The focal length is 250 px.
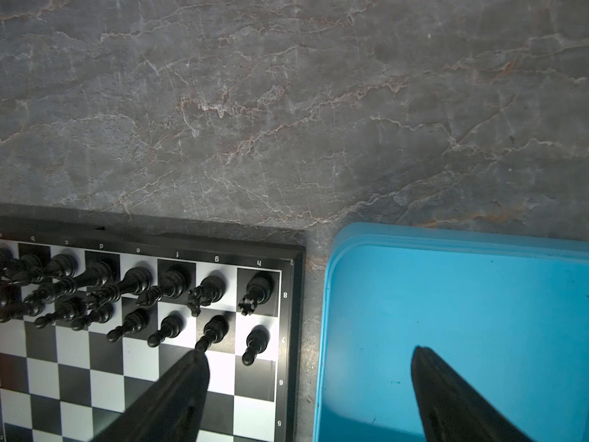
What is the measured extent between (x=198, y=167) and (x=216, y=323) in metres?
0.11

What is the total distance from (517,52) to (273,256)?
19.7cm

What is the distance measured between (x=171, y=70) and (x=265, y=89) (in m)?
0.07

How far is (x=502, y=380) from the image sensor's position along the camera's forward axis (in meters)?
0.17

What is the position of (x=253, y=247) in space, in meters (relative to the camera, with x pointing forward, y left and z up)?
(0.182, 0.029, -0.018)

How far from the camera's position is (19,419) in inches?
9.33

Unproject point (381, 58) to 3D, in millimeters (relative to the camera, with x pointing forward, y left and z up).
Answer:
(161, -58, 101)

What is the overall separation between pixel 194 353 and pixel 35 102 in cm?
25.5

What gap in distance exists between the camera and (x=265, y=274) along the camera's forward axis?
17.6 centimetres

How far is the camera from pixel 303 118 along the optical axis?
17.5 cm

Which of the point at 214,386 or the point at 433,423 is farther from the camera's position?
the point at 214,386

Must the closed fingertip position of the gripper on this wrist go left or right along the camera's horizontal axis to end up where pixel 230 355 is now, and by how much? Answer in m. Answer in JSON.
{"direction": "left", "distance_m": 0.051}

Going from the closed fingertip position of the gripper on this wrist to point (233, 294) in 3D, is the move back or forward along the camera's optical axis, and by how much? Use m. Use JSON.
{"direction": "forward", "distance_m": 0.088}

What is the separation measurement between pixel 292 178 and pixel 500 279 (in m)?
0.16

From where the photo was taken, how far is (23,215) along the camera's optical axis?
0.23 m

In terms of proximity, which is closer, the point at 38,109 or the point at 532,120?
the point at 532,120

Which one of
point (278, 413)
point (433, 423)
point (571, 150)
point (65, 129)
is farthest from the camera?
point (65, 129)

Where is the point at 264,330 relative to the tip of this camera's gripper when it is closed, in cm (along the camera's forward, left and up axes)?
(8.6, 2.6, -2.4)

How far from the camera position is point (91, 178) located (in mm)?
214

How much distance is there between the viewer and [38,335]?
221 millimetres

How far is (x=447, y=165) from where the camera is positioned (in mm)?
159

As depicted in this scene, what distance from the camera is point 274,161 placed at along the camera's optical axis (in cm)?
18.2

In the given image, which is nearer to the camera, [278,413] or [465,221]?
[465,221]

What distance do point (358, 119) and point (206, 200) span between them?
0.13 meters

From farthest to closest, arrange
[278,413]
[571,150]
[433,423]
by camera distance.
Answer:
1. [278,413]
2. [571,150]
3. [433,423]

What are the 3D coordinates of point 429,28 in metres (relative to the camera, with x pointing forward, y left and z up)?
(0.153, -0.087, 0.116)

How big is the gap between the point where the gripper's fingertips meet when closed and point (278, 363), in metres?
0.10
